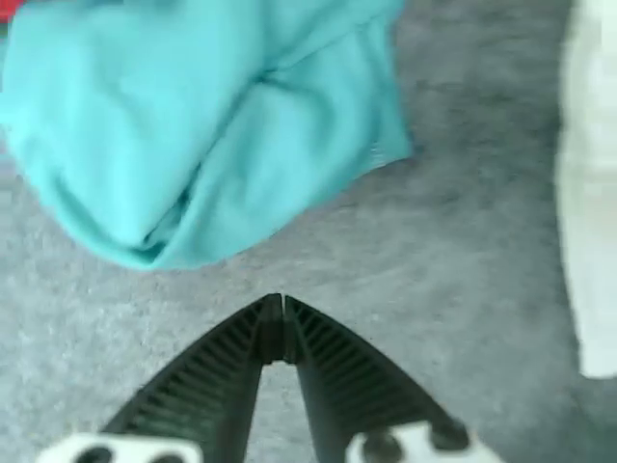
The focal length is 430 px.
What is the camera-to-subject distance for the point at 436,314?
214mm

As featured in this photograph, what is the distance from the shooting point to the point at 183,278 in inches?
9.01

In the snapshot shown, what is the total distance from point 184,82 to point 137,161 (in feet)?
0.112

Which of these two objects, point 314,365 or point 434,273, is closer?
point 314,365

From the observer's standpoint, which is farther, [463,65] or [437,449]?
[463,65]

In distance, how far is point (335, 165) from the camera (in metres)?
0.180

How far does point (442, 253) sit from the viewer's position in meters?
0.209

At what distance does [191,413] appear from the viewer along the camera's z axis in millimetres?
85

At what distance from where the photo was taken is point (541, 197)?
0.199 meters

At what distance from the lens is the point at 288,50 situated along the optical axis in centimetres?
17.4

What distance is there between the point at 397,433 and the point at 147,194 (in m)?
0.126

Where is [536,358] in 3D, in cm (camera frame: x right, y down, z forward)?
(11.1, 6.1, 21.1)

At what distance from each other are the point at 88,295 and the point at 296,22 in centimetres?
17.7

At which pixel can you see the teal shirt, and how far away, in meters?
(193,125), 0.162 meters

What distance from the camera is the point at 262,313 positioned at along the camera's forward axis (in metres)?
0.121

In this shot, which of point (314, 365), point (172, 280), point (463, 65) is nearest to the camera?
point (314, 365)

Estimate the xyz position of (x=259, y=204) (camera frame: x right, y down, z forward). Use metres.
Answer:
(-0.020, -0.012, 0.184)
